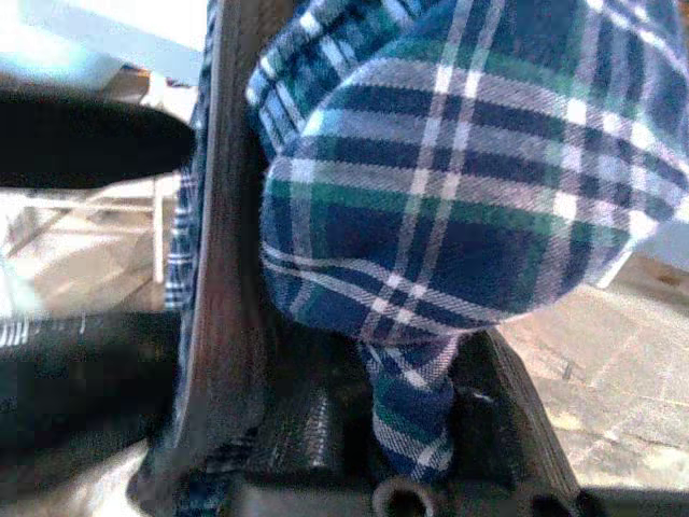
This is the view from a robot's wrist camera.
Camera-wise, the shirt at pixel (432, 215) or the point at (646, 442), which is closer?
shirt at pixel (432, 215)
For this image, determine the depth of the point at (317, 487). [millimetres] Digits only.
61
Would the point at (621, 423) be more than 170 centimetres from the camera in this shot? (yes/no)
No.
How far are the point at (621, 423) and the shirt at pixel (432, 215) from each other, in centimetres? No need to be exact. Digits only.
112
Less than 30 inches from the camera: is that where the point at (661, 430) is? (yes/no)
No.
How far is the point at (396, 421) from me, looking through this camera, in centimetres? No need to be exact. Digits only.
6
